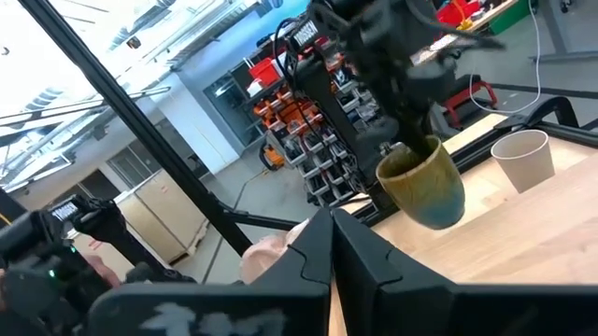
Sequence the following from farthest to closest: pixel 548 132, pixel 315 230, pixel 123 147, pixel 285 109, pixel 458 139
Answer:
pixel 123 147 > pixel 285 109 > pixel 458 139 > pixel 548 132 > pixel 315 230

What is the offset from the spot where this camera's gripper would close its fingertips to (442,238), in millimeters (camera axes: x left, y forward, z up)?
(-171, 273, -68)

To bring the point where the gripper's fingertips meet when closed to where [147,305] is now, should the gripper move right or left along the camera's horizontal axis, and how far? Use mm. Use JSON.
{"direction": "left", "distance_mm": 28}

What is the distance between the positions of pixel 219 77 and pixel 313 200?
3276mm

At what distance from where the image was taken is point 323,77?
632mm

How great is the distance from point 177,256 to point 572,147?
4.054m

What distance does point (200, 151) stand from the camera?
5.423 meters

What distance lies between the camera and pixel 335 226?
0.090 m

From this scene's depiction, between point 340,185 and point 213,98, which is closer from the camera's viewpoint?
point 340,185

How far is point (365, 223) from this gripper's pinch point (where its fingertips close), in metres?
0.670

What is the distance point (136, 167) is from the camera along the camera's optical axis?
184.34 inches

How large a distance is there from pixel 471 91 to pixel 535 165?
7.701 ft

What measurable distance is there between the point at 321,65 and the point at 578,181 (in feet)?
1.493

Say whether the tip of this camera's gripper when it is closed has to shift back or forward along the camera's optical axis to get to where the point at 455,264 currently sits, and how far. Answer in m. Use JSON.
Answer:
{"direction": "forward", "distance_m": 0.230}

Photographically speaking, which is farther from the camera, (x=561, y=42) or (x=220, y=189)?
(x=220, y=189)

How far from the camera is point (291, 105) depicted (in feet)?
7.852

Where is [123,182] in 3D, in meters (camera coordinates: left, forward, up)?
(2.740, 4.665, -0.182)

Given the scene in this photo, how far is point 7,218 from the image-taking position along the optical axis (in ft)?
6.592

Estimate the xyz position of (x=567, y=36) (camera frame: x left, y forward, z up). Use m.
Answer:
(-2.443, 2.728, 1.223)

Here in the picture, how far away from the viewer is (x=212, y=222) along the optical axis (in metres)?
0.722

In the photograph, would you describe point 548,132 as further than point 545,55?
No

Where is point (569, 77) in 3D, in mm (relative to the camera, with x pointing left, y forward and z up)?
(-2097, 2323, 730)

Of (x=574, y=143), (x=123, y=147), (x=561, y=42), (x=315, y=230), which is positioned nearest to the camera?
(x=315, y=230)

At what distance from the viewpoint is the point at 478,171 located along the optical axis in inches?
26.73

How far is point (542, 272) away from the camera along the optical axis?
0.277 metres

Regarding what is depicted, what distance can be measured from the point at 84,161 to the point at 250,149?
8.342ft

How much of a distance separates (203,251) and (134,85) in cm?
291.0
